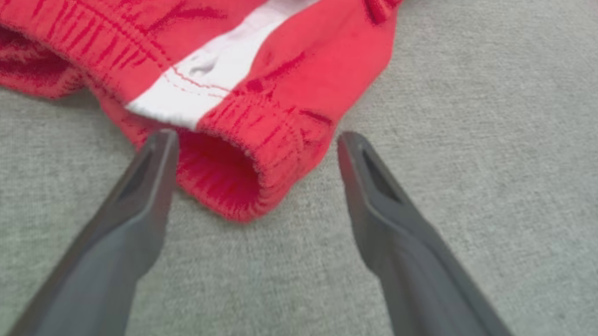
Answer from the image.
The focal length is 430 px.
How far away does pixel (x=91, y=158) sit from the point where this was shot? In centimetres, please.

The camera is 11.8 centimetres from pixel (x=91, y=158).

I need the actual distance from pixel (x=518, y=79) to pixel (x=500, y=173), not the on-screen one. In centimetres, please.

About 6.9 centimetres apart.

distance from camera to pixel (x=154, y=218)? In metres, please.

Roughly 0.082 metres from the viewpoint.

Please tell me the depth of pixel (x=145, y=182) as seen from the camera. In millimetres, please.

I'd say 86 millimetres.

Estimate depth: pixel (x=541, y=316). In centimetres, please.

It's about 15.0 centimetres away.

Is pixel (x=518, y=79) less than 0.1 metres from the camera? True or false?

false

